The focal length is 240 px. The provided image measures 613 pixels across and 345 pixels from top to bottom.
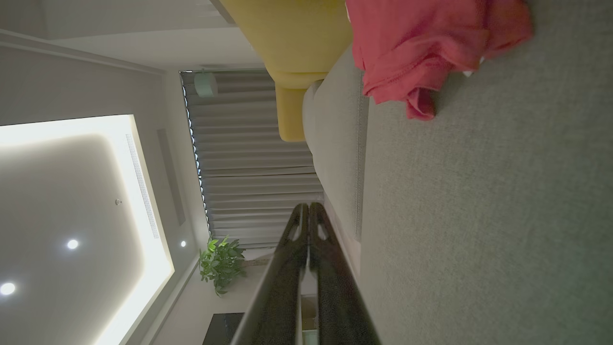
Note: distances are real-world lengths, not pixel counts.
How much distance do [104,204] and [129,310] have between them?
1240 millimetres

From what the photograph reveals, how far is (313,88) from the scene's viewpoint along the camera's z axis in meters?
1.673

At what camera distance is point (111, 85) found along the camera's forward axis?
7.747ft

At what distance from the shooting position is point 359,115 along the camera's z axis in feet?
1.816

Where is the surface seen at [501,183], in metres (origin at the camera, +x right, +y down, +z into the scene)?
(0.106, -0.005, 0.126)

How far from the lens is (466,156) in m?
0.149

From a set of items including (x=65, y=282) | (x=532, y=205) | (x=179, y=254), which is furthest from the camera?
(x=179, y=254)

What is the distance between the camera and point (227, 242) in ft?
12.062

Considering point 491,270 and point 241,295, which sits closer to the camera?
point 491,270

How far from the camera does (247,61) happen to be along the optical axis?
268.5 centimetres

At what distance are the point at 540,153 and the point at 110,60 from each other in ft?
10.281

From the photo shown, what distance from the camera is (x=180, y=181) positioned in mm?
3738

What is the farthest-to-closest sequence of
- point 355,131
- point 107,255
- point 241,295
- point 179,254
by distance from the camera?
point 179,254
point 241,295
point 107,255
point 355,131

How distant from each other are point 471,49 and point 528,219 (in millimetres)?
87

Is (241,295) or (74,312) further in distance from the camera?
(241,295)

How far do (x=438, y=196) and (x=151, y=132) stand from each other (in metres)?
3.652

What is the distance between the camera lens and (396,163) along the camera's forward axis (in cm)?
24.9

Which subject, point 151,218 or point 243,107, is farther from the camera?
point 243,107

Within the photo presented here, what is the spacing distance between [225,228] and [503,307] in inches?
170.39

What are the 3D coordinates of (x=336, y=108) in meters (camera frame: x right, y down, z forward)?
(0.084, -0.236, 0.669)

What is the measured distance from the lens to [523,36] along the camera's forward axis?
0.343ft

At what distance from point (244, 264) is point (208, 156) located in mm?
1759

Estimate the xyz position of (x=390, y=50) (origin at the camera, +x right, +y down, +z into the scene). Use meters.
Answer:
(0.052, -0.089, 0.147)
